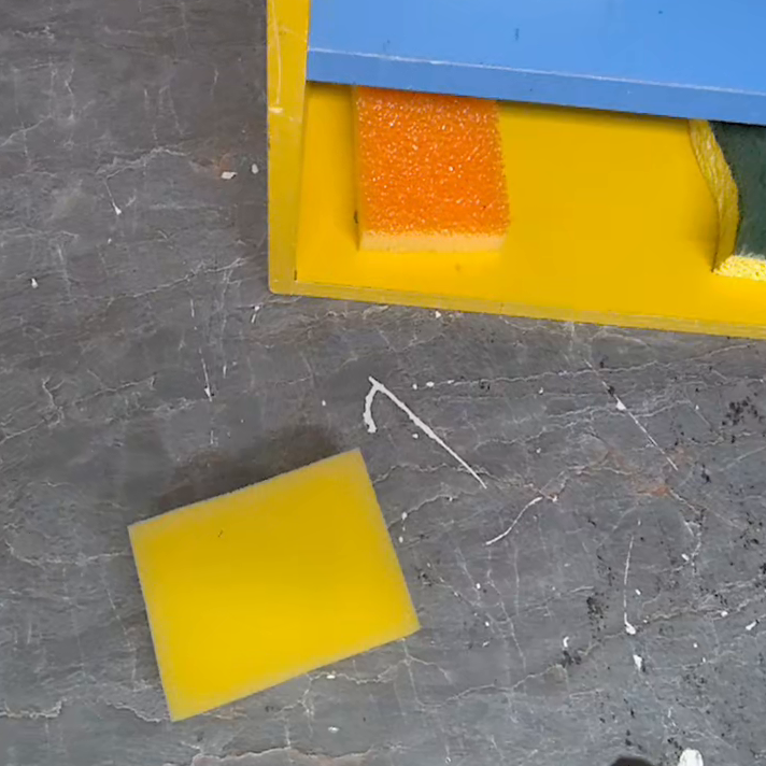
Prompt: After mirroring the image top-to-bottom, which would appear higher, the orange sponge at pixel column 433, row 188 or the yellow rectangular foam sponge at pixel column 274, row 587?
Response: the yellow rectangular foam sponge

Prompt: Suppose the orange sponge at pixel column 433, row 188 is pushed on its left side, camera view. Does it slide toward the yellow rectangular foam sponge at pixel column 274, row 587?
Response: no

Prompt: If the arm must approach the orange sponge at pixel column 433, row 188 from the side without crossing over the yellow rectangular foam sponge at pixel column 274, row 587 in the image, should it come from the right or left?
Response: right

Prompt: Scrolling through this picture from its upper end, which of the yellow rectangular foam sponge at pixel column 274, row 587 or the orange sponge at pixel column 433, row 188 do you come across first?
Response: the orange sponge

